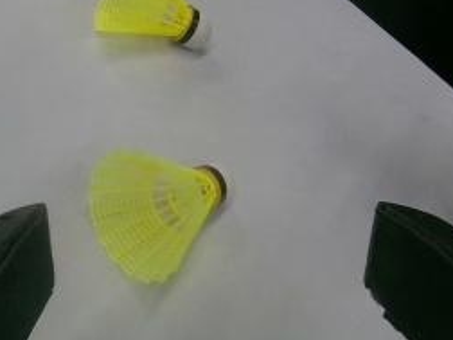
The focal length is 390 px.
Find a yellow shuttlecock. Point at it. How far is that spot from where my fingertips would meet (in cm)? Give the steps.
Where the fingertips would meet: at (204, 225), depth ≈ 11.4 cm
Yellow shuttlecock: at (137, 180), depth ≈ 20.1 cm
Forward = object depth - fingertip depth = 20.1 - 11.4 = 8.7 cm
Right of the fingertips ≈ -2.7 cm
Down from the fingertips ≈ -1.7 cm
Straight-line distance = √(forward² + right² + down²) = √(8.7² + (-2.7)² + (-1.7)²) = 9.3 cm
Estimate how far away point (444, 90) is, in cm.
39.9
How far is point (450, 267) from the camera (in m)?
0.070
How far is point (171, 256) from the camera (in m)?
0.191
